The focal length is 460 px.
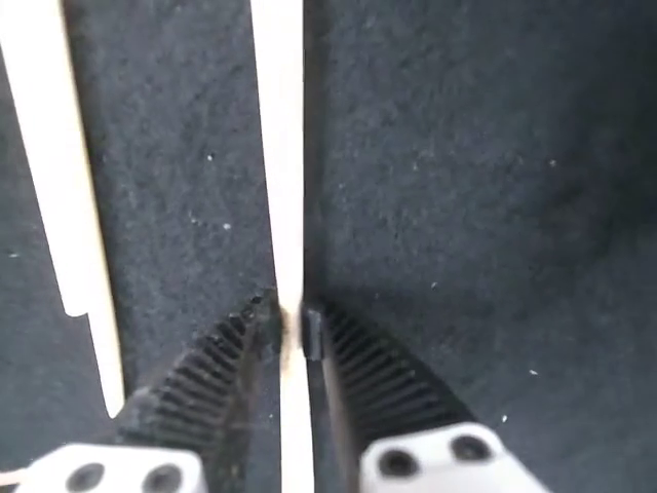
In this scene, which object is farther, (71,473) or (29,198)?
(29,198)

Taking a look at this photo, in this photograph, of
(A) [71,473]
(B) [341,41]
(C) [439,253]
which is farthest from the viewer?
(C) [439,253]

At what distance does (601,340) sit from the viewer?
123 millimetres

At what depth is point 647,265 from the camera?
113 millimetres

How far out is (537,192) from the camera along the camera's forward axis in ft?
0.348

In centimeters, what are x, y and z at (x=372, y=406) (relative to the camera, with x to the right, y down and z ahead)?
(0.9, 3.2, 9.1)

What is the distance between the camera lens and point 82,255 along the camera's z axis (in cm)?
11.4

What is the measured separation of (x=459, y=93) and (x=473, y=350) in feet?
0.222

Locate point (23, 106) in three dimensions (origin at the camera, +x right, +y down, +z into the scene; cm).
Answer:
(-6.3, -2.8, 9.8)

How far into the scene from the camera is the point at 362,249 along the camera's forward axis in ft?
0.371

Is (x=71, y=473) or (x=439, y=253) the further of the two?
(x=439, y=253)

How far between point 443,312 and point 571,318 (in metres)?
0.033

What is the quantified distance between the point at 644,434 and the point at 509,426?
0.137 feet

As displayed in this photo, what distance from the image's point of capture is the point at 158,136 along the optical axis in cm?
10.2

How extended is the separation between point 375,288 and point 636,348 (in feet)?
0.239

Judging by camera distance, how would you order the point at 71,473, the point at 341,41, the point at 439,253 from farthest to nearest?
the point at 439,253
the point at 341,41
the point at 71,473

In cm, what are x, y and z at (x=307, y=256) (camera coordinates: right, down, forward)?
(-0.4, 0.4, 11.4)

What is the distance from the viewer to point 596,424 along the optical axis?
0.448ft

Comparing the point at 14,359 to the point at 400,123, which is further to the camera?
the point at 14,359

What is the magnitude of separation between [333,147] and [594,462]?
0.128m

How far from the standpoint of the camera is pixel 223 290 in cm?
11.9

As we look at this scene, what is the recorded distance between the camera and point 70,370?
131 mm

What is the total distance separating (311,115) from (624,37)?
6.4 cm
